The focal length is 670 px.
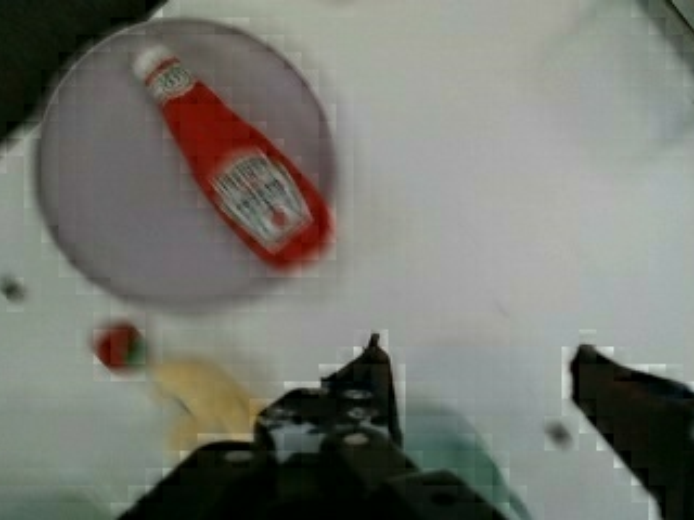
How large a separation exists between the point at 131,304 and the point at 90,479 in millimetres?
147

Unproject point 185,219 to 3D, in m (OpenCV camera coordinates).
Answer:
(-0.134, -0.033, 0.556)

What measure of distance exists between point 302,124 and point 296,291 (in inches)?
5.50

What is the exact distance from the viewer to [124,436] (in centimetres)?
55.4

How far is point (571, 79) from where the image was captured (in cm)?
56.6

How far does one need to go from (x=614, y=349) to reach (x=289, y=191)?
0.993 ft

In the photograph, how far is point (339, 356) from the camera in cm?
56.0

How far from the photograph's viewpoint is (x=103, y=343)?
55.2 centimetres

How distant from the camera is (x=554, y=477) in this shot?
1.821 feet

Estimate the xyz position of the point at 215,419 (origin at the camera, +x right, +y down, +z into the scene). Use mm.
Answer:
(-108, 131, 554)

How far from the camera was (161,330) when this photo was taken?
21.86 inches

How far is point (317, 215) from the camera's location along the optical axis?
21.37 inches

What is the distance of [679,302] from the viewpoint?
0.566 metres

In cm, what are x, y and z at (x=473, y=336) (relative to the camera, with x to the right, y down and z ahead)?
(10.7, 6.5, 56.3)

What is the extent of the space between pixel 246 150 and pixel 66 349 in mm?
221

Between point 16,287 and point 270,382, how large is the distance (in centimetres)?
22.1

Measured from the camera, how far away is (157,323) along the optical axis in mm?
555

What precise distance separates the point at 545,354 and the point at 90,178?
402 millimetres
